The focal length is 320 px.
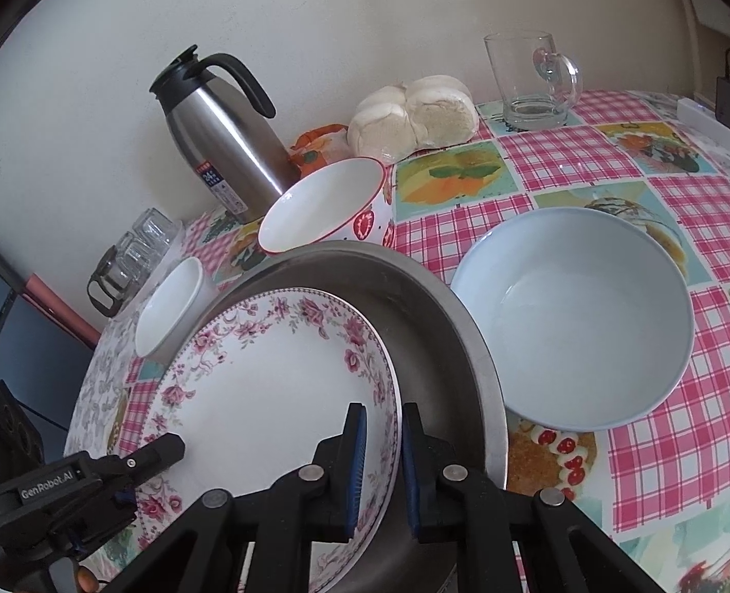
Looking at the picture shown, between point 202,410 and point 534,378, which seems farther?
point 202,410

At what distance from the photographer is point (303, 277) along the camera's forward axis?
0.194 metres

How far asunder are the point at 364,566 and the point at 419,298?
0.124 m

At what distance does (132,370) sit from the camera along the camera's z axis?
36.8 centimetres

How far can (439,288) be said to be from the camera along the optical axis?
13.6 centimetres

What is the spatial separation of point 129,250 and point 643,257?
2.298 feet

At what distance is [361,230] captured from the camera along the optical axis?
207 millimetres

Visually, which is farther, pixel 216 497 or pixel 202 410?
pixel 202 410

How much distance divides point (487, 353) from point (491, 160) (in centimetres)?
24.2

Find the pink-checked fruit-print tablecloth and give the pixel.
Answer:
[708,429]

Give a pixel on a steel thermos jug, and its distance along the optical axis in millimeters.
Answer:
[225, 137], 348 millimeters

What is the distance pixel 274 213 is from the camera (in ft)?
0.872

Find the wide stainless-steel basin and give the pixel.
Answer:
[440, 327]

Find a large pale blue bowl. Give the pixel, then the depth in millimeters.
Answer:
(580, 317), 131 millimeters

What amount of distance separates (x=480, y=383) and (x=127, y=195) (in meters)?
0.853

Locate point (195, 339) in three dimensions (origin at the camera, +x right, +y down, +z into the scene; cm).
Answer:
(-12.0, 2.8, 19.9)

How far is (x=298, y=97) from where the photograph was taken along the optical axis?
0.439 meters

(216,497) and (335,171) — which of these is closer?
(216,497)

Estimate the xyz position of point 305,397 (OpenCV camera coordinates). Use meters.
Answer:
(-0.033, 0.055, 0.165)

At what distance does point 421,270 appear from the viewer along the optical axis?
0.479 feet

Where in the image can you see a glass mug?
(528, 80)

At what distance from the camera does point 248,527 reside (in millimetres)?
59
